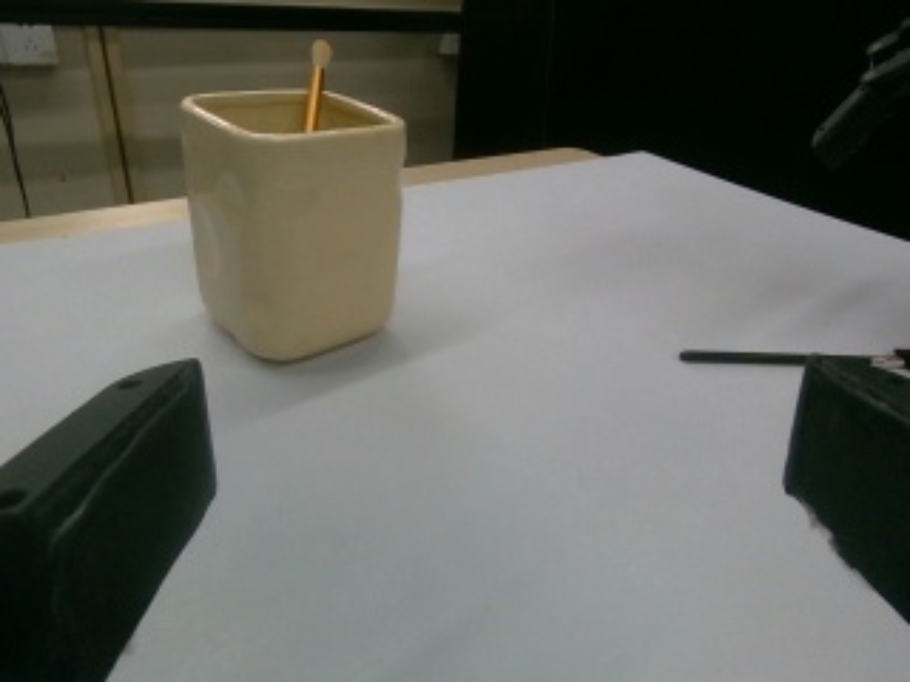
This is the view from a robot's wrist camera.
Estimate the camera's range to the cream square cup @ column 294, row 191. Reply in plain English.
From the lens, the cream square cup @ column 294, row 191 is about 248 millimeters away.

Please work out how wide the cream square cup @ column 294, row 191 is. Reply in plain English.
The breadth of the cream square cup @ column 294, row 191 is about 97 millimeters.

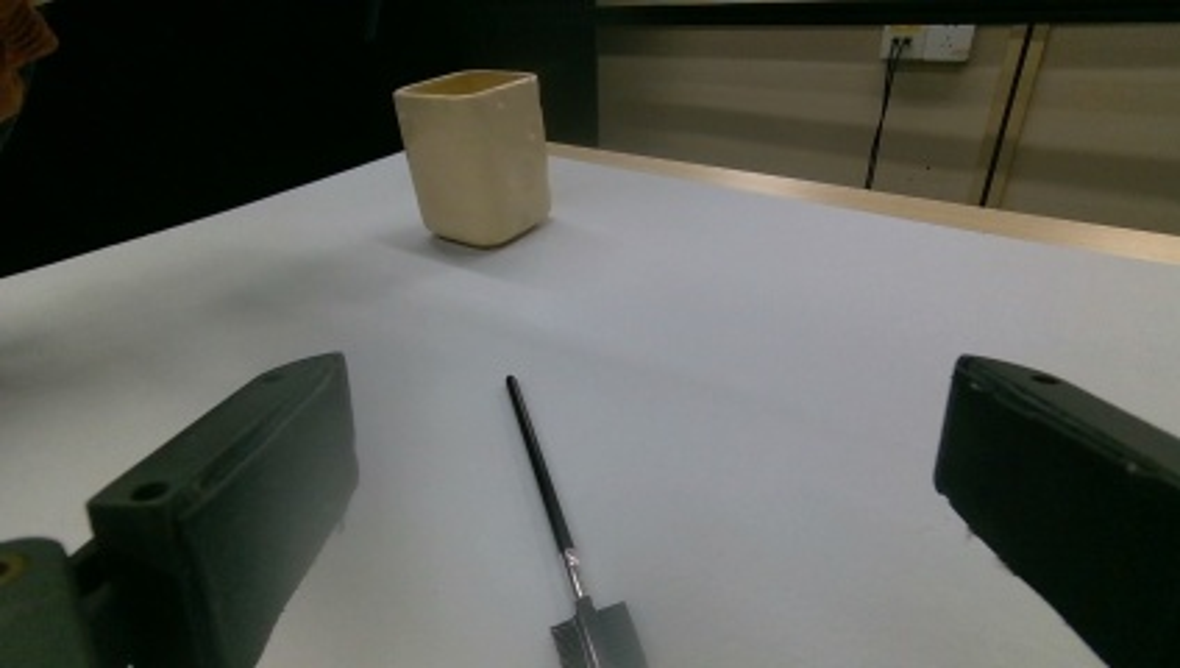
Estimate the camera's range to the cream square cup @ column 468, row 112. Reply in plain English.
From the lens, the cream square cup @ column 468, row 112 is about 389 millimeters away.

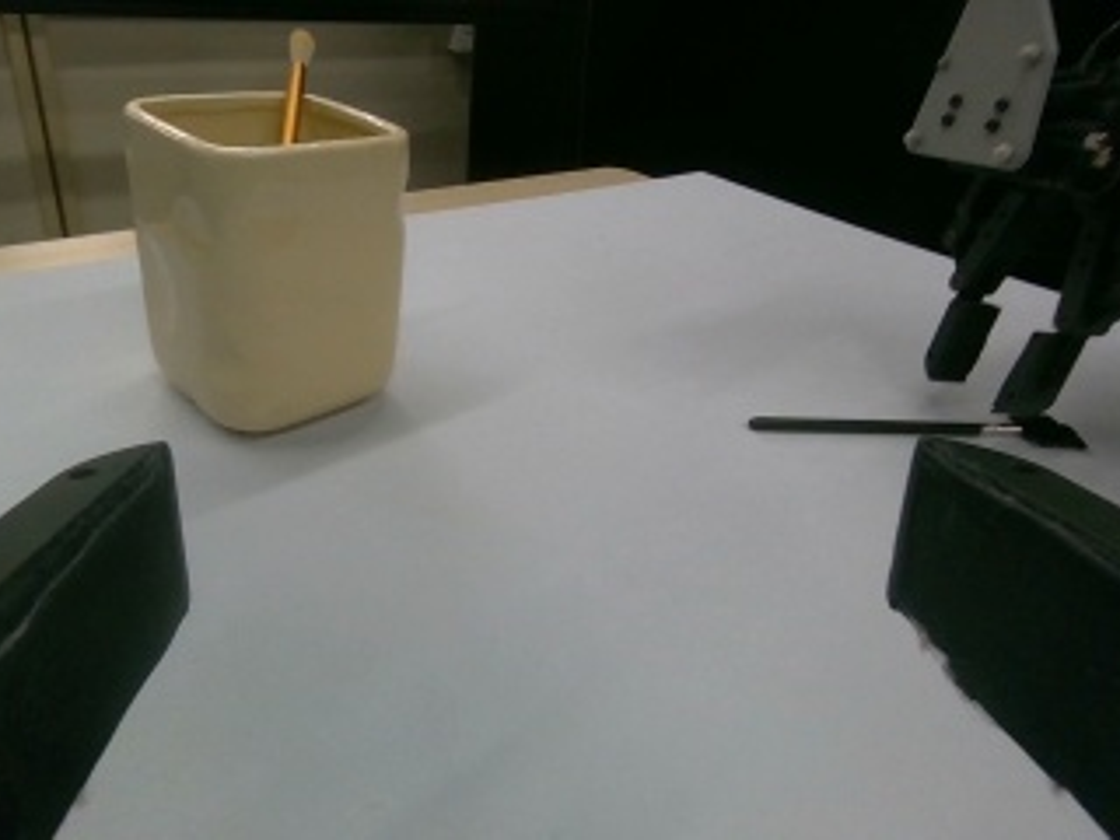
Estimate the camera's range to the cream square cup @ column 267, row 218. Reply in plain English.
From the lens, the cream square cup @ column 267, row 218 is about 244 millimeters away.

